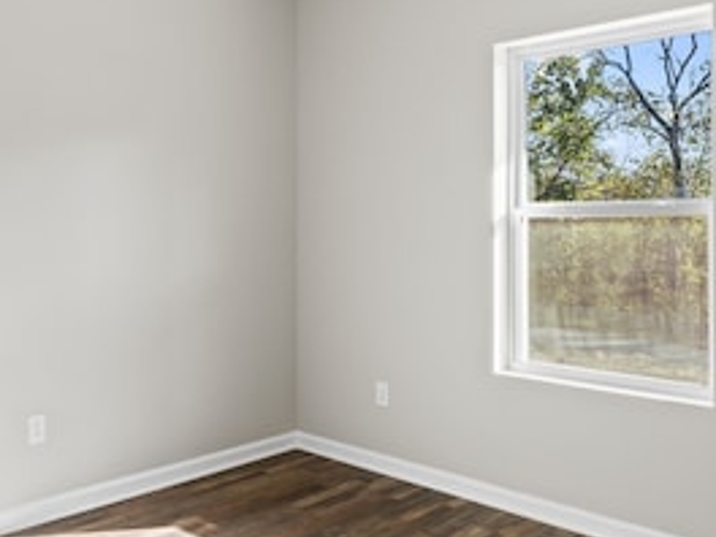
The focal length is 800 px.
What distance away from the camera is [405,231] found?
4.06 metres

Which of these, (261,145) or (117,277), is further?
(261,145)

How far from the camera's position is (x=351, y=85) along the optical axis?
13.9 feet

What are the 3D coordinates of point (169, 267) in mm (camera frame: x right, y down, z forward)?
(-946, -12, 3872)

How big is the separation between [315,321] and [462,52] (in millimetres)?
1658

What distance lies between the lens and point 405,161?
13.2 feet

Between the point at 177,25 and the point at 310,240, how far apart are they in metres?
1.39

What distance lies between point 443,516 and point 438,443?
1.44ft

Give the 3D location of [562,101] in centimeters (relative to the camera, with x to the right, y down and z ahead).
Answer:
(89, -75, 364)

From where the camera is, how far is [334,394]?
4.41 meters

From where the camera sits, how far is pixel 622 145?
3.49 meters

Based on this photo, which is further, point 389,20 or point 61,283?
point 389,20

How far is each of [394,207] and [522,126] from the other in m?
0.75

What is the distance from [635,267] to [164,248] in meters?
2.12

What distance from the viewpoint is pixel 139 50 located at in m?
3.66

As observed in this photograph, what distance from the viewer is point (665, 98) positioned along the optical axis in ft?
11.0

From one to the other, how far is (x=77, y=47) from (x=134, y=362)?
1.48 metres

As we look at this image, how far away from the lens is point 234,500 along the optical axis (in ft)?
12.2

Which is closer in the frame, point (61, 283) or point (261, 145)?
point (61, 283)

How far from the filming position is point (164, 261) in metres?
3.85

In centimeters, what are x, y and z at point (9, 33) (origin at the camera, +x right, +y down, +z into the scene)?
(-147, -99, 314)
